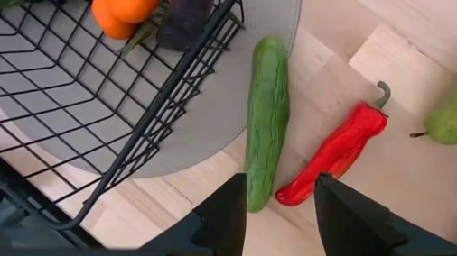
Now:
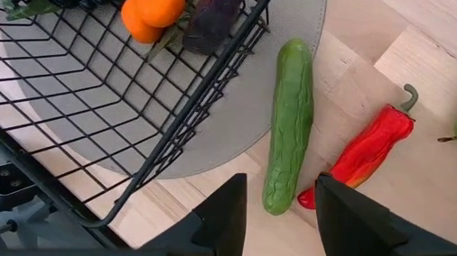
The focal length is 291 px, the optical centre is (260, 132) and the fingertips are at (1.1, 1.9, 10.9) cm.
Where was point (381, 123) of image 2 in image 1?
[356, 119]
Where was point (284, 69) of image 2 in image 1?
[259, 66]
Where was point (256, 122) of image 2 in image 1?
[233, 119]
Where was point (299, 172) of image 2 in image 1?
[276, 169]
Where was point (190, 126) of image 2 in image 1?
[164, 123]
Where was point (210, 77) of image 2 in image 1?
[182, 71]
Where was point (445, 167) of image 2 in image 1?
[417, 161]
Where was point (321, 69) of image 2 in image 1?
[296, 66]
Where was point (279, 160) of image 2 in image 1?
[255, 158]
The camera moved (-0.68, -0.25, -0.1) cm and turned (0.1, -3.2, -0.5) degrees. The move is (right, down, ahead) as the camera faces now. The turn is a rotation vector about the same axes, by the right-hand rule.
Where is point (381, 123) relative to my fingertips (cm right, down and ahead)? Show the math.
In image 1: (356, 119)
Lens distortion: small
Without the rotation = (356, 119) rotated by (-0.1, 3.2, 0.5) degrees = (374, 120)
Disparity in x = 374 − 381 = -7 px, too small to triangulate
Depth by eye ≈ 24.1 cm
Right of the camera = (x − centre x) × depth / focal length = (381 − 260) × 24.1 / 291 = 10.0 cm
Down from the camera = (y − centre y) × depth / focal length = (123 − 132) × 24.1 / 291 = -0.7 cm
Offset = (right, down, depth) − fingertips = (10.0, -0.7, 24.1) − (1.1, 1.9, 10.9) = (8.9, -2.6, 13.2) cm
Between the fingers? no
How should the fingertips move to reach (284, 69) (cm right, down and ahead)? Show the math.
In image 1: (259, 66)
Lens distortion: small
Without the rotation = (259, 66) rotated by (-0.1, 3.2, 0.5) degrees = (276, 67)
Disparity in x = 276 − 284 = -8 px, too small to triangulate
Depth by eye ≈ 25.3 cm
Right of the camera = (x − centre x) × depth / focal length = (284 − 260) × 25.3 / 291 = 2.1 cm
Down from the camera = (y − centre y) × depth / focal length = (69 − 132) × 25.3 / 291 = -5.5 cm
Offset = (right, down, depth) − fingertips = (2.1, -5.5, 25.3) − (1.1, 1.9, 10.9) = (1.0, -7.4, 14.4) cm
Between the fingers? no
